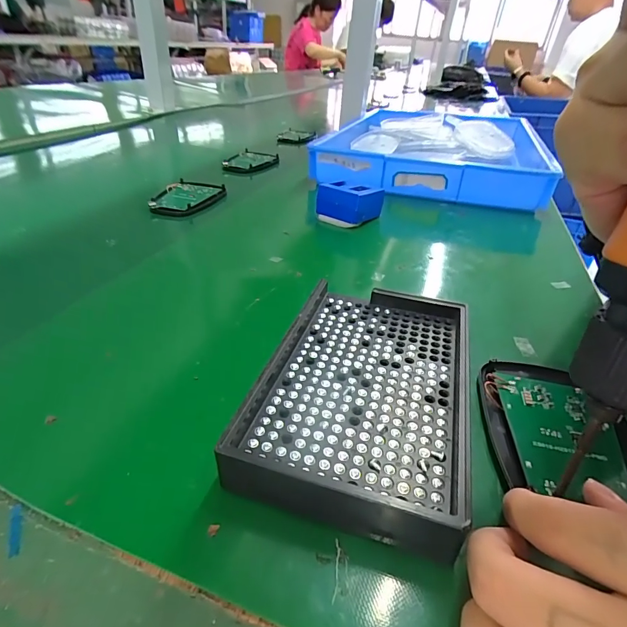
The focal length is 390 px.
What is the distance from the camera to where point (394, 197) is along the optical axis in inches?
18.87

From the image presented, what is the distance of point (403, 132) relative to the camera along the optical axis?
667 millimetres

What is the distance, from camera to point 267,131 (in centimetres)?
127.2

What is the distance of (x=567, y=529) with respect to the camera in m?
0.11

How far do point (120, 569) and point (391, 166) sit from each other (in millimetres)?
440

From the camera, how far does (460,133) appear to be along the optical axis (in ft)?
2.13

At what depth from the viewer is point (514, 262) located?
454mm

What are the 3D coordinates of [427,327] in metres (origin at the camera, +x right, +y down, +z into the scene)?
(0.066, 0.008, 0.223)

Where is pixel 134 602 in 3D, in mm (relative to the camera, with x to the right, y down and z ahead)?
(-56, 90, 121)

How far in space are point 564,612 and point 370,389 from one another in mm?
103

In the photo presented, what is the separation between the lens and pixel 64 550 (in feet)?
0.44

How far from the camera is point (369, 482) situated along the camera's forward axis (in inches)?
5.63

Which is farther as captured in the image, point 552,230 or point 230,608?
point 552,230

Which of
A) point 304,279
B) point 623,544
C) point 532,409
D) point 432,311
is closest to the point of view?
point 623,544

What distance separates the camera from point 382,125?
27.24 inches

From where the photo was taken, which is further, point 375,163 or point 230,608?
point 375,163

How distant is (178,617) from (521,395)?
17.1 cm

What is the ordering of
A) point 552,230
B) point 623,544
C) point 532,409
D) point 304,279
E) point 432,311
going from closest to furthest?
point 623,544 → point 532,409 → point 432,311 → point 552,230 → point 304,279

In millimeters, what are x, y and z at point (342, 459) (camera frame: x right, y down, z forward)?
(11, 57, 151)

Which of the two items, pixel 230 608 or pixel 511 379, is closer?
pixel 230 608

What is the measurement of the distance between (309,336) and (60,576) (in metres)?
0.14

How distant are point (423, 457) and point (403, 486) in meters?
0.02

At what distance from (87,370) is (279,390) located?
2.452 ft
